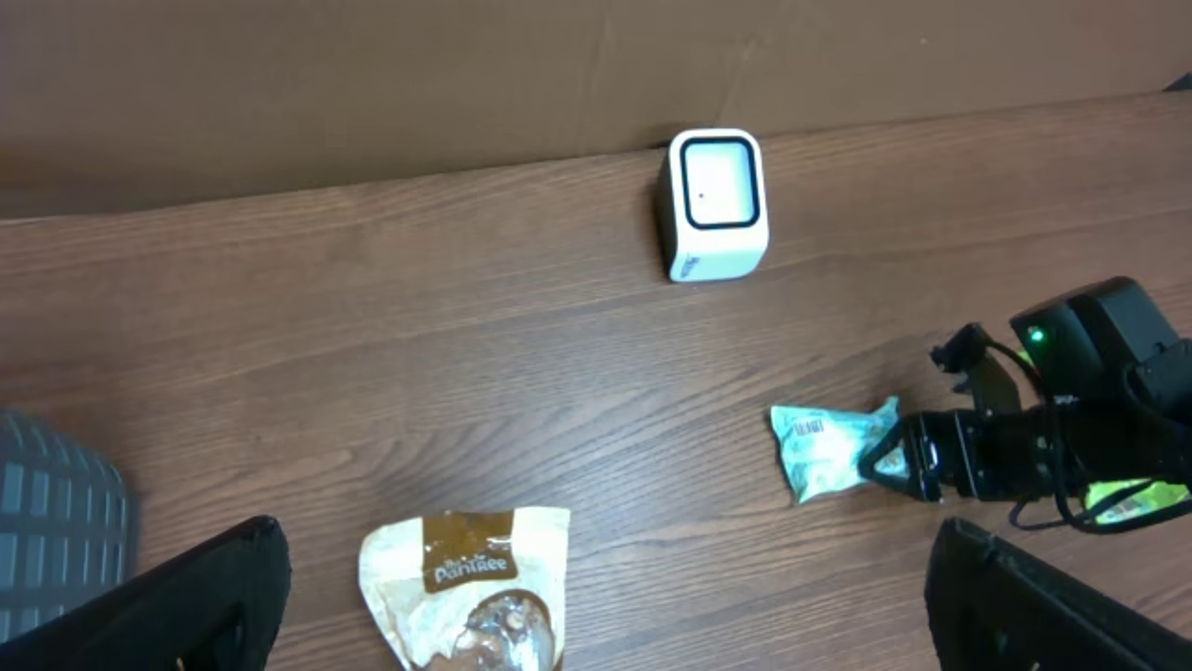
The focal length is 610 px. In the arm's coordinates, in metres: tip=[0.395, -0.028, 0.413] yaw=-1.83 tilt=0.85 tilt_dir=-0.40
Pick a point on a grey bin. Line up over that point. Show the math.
Grey bin: at (67, 504)
Where the gripper would land: (511, 574)
Gap right in the picture ≈ -0.269 m
Gap up in the picture ≈ 0.033 m
Picture right, in the arm's axes = (cos(yaw), sin(yaw)) = (cos(-1.83), sin(-1.83)) = (-0.256, -0.967)
Picture up, in the arm's axes = (-sin(yaw), cos(yaw)) = (0.967, -0.256)
Move = gap right * picture right + gap up * picture up = -0.269 * (-0.256, -0.967) + 0.033 * (0.967, -0.256) = (0.101, 0.252) m
New position = tip + move = (0.395, -0.028) + (0.101, 0.252) = (0.496, 0.224) m
Distance to move = sqrt(0.101^2 + 0.252^2) = 0.271 m
Lined up before moving (within 0.02 m)? 0.271 >= 0.02, so no
